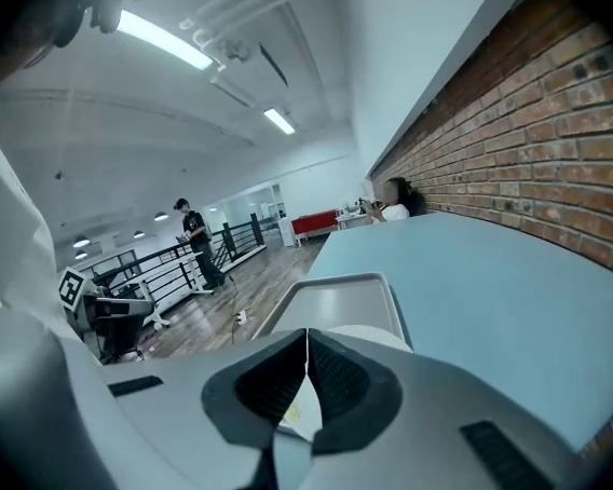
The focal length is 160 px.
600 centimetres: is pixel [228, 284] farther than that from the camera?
no
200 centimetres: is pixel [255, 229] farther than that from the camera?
yes
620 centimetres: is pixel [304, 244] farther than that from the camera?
no
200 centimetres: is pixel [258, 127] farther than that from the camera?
yes
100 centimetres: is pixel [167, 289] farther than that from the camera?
yes
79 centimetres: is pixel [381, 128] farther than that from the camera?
yes
